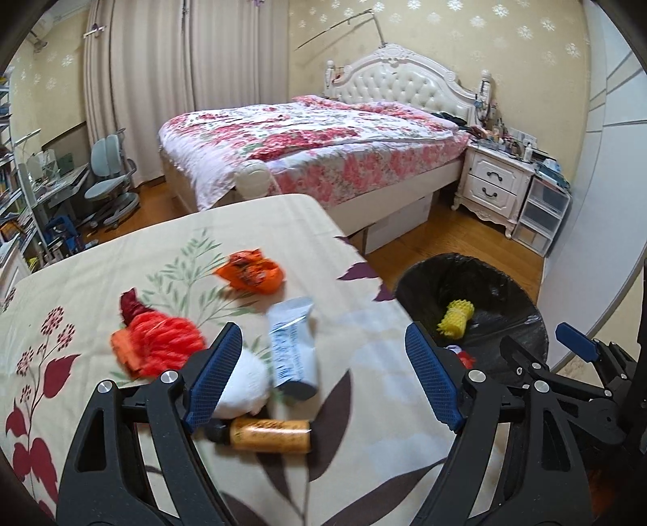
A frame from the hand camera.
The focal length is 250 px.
Not the pixel distance, the real one: how far is the point at (316, 193) from the point at (320, 368)? A rough figure will do. Don't use digits. -> Sixty-five centimetres
How far do you reckon the point at (373, 48) is from the point at (234, 194)? A rough figure will do. Don't use digits. -> Two hundred fifty-three centimetres
Under 10 centimetres from the camera, the point at (320, 368)? Return a boolean. -> False
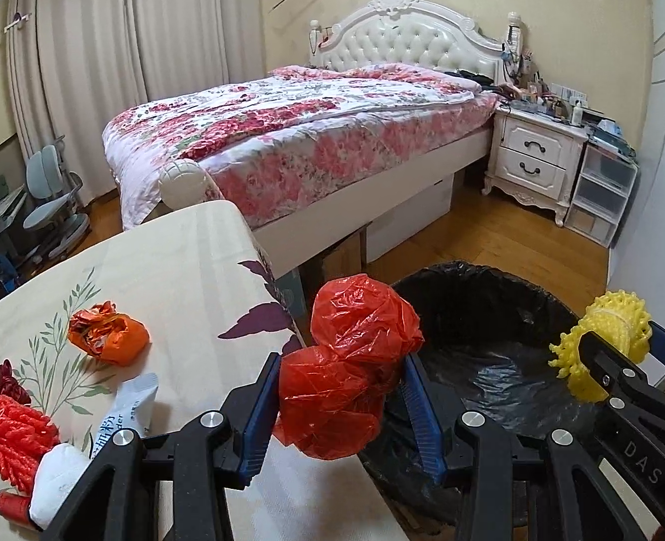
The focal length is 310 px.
Not the pixel distance, the real one: how far is the point at (455, 70) from the point at (521, 510)? A rough figure will do. Don't use digits. -> Two hundred twenty-four centimetres
How far do you reckon the point at (348, 408) is from the point at (414, 117)? A rough figure will do. Don't use digits. -> One hundred three centimetres
Under 72 centimetres from the camera, the point at (414, 117)? Return a boolean. -> False
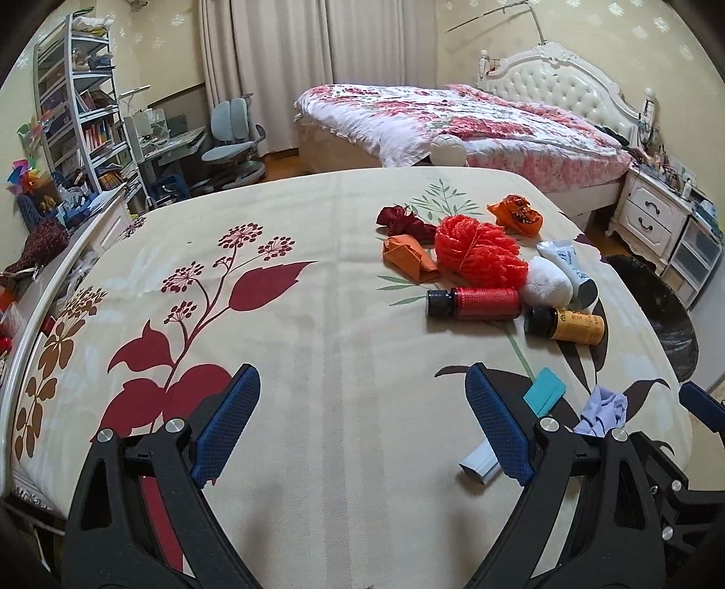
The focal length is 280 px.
Not the pixel distance, the real one: how far is the point at (226, 179) from the point at (272, 184)? A rough figure will do. Don't use digits. -> Two hundred thirteen centimetres
How far do you reckon the point at (333, 89) is from the point at (126, 338)? A rough figure will do. Don't use digits. -> One hundred ninety-nine centimetres
Under 100 centimetres from the camera, the point at (226, 179)? Return a boolean. -> False
